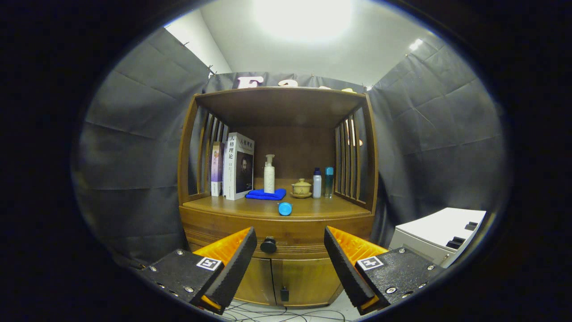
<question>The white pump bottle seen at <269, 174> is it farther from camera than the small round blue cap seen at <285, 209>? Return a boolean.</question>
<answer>true</answer>
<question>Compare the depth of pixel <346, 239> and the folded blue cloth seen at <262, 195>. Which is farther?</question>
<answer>the folded blue cloth seen at <262, 195></answer>
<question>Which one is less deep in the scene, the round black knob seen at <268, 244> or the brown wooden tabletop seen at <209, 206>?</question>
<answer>the round black knob</answer>
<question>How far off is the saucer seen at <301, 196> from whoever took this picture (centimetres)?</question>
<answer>about 54.9cm</answer>
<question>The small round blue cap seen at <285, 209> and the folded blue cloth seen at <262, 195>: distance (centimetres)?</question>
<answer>about 21.2cm</answer>
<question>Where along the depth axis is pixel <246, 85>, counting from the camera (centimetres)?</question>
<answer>about 114.7cm</answer>
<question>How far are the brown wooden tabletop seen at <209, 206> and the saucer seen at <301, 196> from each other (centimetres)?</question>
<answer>about 33.4cm</answer>
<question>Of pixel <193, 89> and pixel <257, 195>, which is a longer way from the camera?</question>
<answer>pixel <193, 89></answer>
